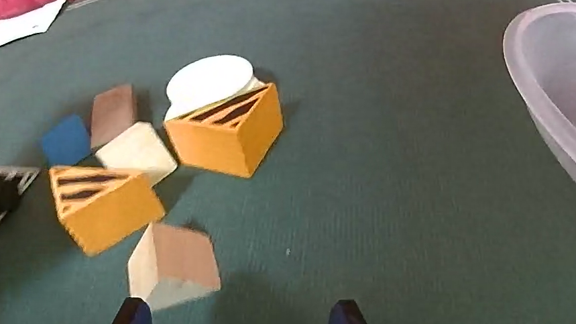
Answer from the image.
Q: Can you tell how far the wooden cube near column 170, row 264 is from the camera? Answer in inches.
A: Around 6.2 in.
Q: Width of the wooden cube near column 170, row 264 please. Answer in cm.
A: 3.7 cm wide.
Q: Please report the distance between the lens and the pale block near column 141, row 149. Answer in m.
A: That's 0.206 m.
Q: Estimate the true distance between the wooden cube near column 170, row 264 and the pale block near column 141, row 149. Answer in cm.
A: Close to 7.4 cm.
